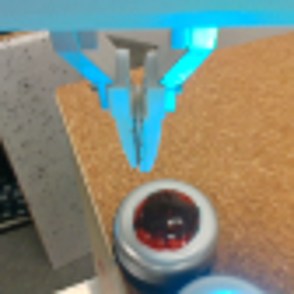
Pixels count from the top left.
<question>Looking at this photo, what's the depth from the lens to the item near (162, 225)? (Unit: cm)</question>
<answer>22.4 cm</answer>
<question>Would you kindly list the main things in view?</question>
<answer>A blue gripper, a silvery cylindrical object with a dark red top, part of a pale blue round object, and a brown speckled surface are in view.</answer>
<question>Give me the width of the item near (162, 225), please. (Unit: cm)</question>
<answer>3.7 cm</answer>
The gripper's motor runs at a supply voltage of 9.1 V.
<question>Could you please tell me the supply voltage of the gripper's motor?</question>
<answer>The gripper's motor runs at a supply voltage of 9.1 V.</answer>
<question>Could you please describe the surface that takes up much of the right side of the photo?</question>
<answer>A brown, speckled, cork-like surface</answer>
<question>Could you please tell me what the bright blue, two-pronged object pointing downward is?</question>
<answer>A robot gripper</answer>
